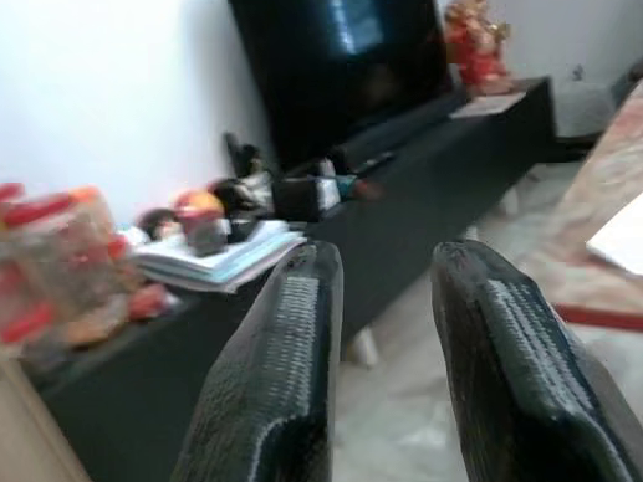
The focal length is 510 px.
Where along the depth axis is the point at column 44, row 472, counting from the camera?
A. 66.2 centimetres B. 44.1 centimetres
A
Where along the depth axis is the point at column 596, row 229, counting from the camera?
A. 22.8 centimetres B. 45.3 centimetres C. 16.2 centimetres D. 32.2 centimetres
B
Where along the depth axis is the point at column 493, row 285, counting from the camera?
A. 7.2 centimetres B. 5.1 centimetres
A
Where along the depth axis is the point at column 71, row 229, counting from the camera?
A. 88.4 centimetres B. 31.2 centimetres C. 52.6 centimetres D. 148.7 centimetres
A
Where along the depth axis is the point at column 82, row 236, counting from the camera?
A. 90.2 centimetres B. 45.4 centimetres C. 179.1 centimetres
A
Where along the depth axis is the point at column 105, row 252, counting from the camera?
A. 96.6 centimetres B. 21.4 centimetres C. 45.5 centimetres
A
